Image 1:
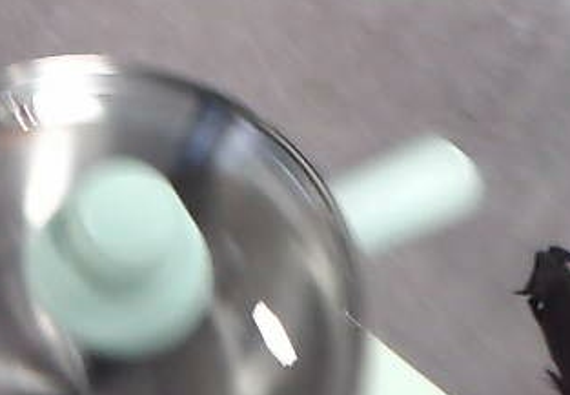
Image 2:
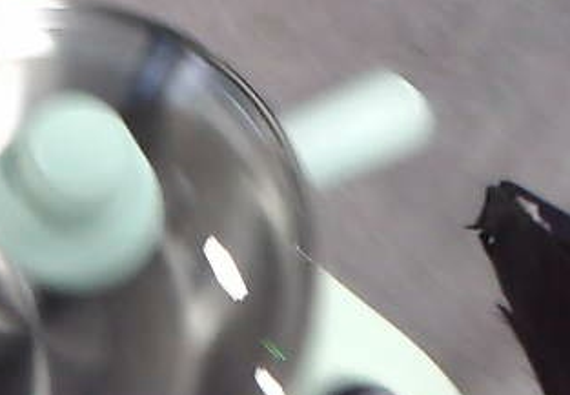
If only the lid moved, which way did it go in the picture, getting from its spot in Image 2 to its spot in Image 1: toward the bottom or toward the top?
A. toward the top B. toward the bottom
B.

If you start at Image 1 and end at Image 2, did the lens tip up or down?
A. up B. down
B.

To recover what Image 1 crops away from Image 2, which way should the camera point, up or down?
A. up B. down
B.

